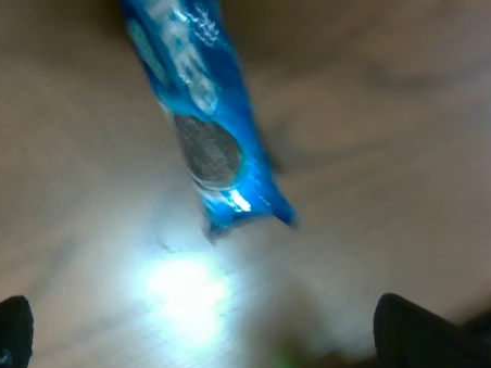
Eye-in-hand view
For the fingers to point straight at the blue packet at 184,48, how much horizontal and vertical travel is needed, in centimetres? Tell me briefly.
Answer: Shift 0.7 centimetres to the left and 6.5 centimetres up.
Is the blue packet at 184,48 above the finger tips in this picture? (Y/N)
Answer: Y.
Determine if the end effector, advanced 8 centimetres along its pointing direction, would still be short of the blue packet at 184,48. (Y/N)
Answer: Y
